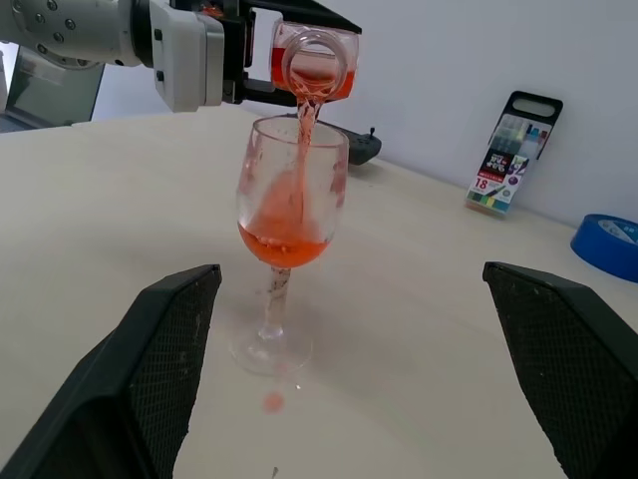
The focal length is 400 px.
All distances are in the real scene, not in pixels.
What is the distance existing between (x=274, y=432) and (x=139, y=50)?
264mm

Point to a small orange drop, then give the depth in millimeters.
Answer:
[270, 402], 267 millimeters

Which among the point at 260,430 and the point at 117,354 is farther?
the point at 260,430

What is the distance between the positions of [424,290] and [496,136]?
35.8 cm

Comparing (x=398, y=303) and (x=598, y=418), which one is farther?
(x=398, y=303)

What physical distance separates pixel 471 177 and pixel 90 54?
627mm

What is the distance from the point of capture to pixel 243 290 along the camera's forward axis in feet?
1.194

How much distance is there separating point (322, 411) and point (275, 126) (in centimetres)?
19.0

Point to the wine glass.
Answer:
(287, 250)

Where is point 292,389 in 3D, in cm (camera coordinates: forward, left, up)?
(27.9, 1.6, -10.6)

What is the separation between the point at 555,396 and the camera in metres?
0.075

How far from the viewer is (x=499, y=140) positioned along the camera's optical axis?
62.6 centimetres

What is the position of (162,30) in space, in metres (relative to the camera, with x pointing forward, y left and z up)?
(0.210, 0.082, 0.113)

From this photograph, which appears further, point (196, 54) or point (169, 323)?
point (196, 54)

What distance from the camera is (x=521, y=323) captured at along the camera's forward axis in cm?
8.7

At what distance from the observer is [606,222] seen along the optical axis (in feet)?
1.863

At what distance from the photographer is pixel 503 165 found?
61.5 centimetres

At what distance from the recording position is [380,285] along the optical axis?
0.410m

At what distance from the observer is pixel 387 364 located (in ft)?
1.028
